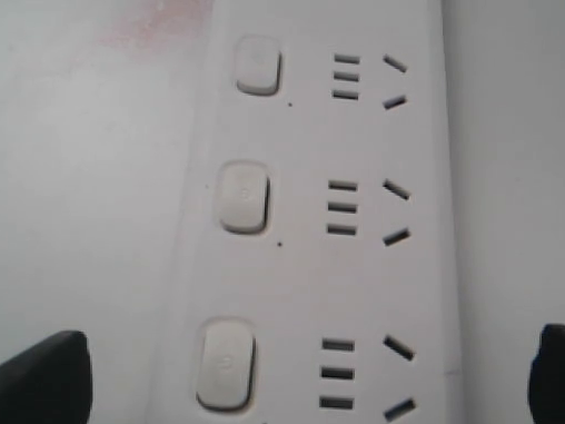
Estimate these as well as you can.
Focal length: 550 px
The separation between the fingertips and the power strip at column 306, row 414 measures 0.6 cm.
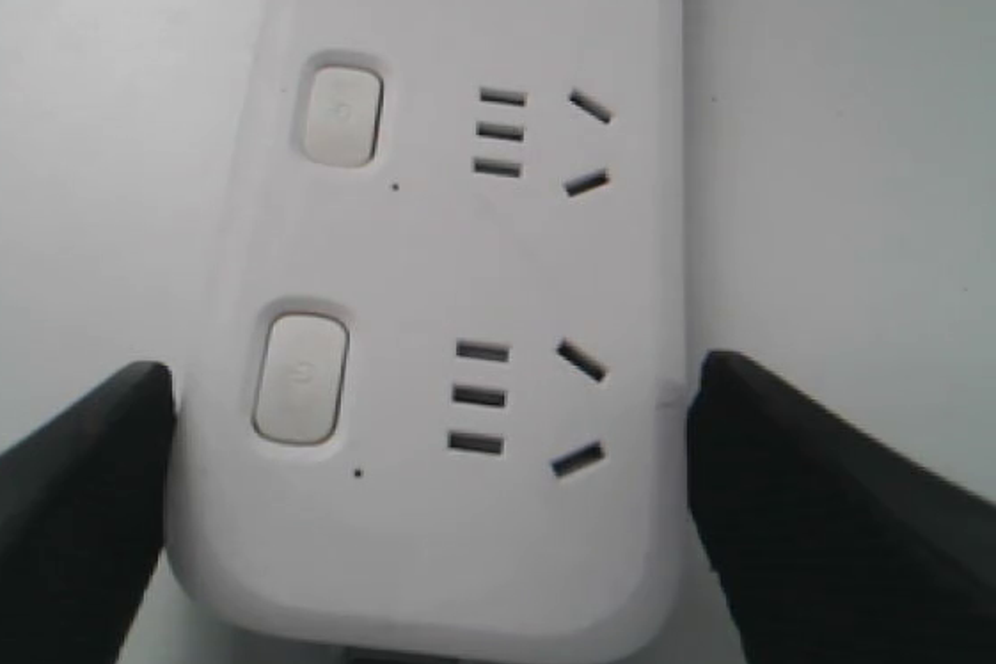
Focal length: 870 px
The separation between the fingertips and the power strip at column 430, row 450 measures 1.2 cm.
